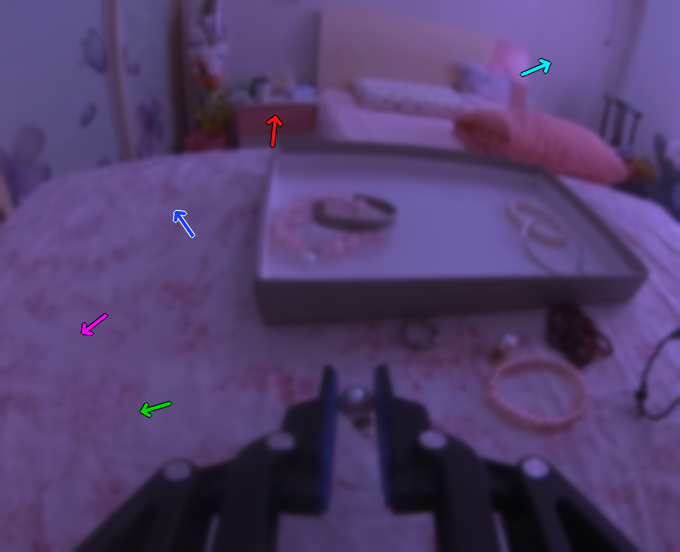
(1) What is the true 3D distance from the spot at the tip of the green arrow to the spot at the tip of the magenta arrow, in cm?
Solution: About 8.1 cm
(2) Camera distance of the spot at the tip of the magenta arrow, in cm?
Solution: About 17.0 cm
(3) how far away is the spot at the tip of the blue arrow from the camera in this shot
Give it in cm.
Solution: About 27.4 cm
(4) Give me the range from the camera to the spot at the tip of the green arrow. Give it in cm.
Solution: About 13.9 cm
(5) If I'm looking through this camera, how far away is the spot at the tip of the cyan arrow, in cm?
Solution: About 183.9 cm
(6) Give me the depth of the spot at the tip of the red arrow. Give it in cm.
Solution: About 171.8 cm
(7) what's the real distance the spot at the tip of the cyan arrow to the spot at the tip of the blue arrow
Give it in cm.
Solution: About 284.6 cm
